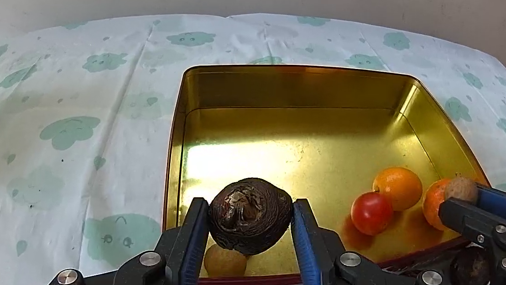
Is it correct to say that the wrinkled dark fruit at (251, 213) sits nearer to the camera than the orange at (400, 185)?
Answer: yes
In the OpenGL convention, where the camera looks down the negative z axis, which object has the more negative z value, the orange at (400, 185) or the wrinkled dark fruit at (251, 213)?
Answer: the orange
In the camera view, does sliding the orange at (400, 185) toward the wrinkled dark fruit at (251, 213) mean moving it right or left?
Answer: left
If I want to set a napkin beside the orange at (400, 185) on the side facing the wrinkled dark fruit at (251, 213), which side of the orange at (400, 185) is that in the image, left or right?
Answer: left
